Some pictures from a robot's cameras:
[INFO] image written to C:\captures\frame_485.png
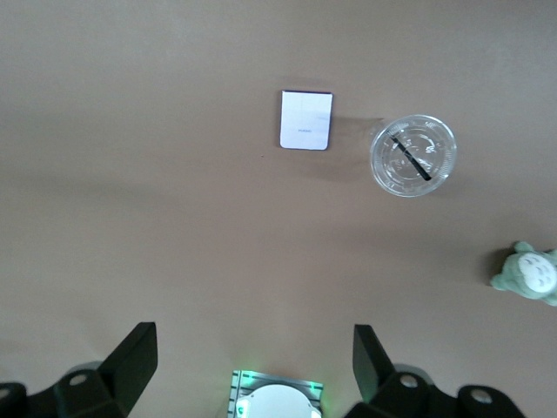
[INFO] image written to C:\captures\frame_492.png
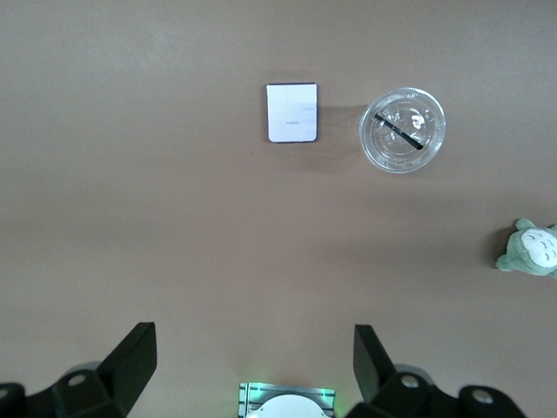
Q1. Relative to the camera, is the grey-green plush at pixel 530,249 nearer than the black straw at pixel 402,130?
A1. No.

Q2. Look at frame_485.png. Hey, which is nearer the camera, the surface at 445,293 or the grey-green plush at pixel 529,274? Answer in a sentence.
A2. When the surface at 445,293 and the grey-green plush at pixel 529,274 are compared by distance to the camera, the closer is the grey-green plush at pixel 529,274.

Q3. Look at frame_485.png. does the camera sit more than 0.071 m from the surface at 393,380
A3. Yes.

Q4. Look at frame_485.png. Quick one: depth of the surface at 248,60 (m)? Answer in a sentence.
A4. The picture puts the surface at 248,60 at a depth of 0.501 m.

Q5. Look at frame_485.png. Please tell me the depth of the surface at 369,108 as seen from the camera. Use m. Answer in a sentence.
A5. The surface at 369,108 is at a depth of 0.515 m.

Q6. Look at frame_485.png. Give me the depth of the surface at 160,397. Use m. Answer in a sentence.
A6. Along the camera's viewing axis, the surface at 160,397 is 0.768 m out.

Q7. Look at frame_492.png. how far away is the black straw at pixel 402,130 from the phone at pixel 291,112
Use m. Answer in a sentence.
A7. The Euclidean distance from the phone at pixel 291,112 to the black straw at pixel 402,130 measures 0.179 m.

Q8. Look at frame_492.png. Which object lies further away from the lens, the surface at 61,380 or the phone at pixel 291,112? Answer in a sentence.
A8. Of the two, the surface at 61,380 and the phone at pixel 291,112, the farther is the phone at pixel 291,112.

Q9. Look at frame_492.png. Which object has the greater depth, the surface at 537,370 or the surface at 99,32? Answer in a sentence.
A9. When the surface at 537,370 and the surface at 99,32 are compared by camera distance, the farther is the surface at 537,370.

